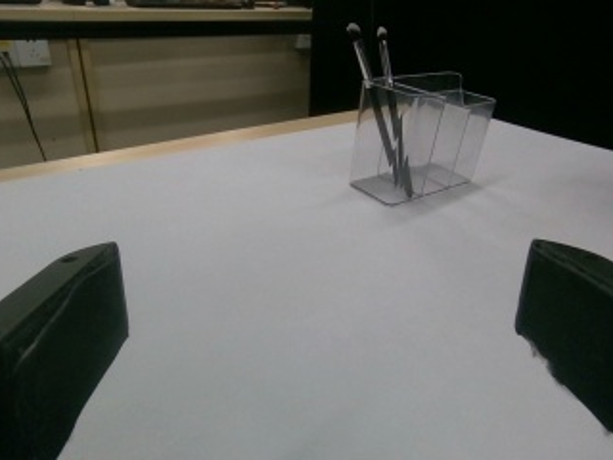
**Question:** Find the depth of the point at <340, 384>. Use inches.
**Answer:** Looks like 8.2 in.

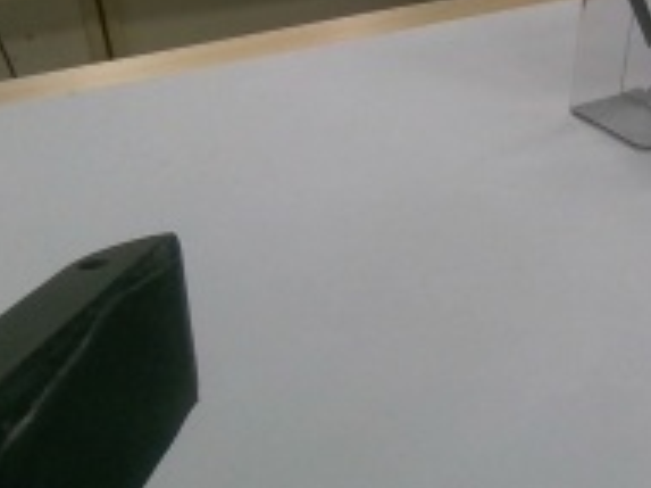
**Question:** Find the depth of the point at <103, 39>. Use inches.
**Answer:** Looks like 58.8 in.

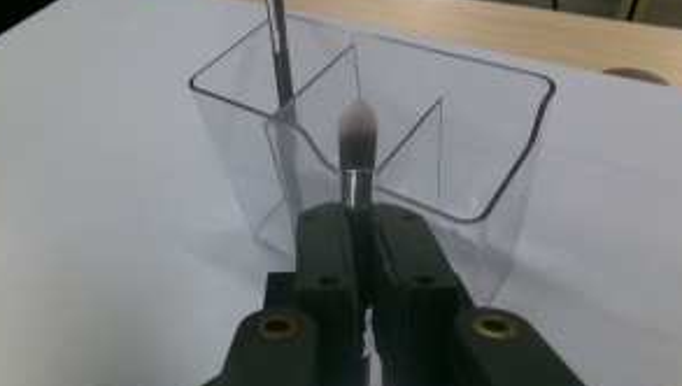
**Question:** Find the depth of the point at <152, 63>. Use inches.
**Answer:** Looks like 16.3 in.

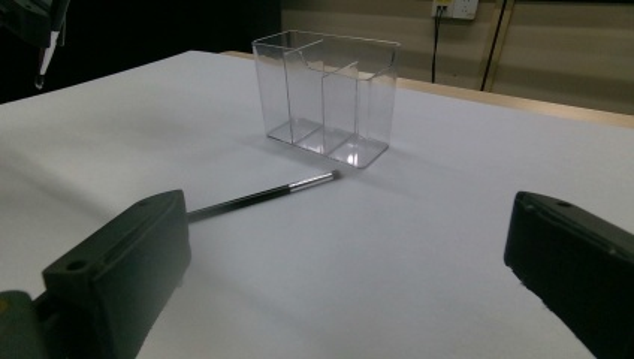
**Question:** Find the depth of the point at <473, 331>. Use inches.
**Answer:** Looks like 6.8 in.

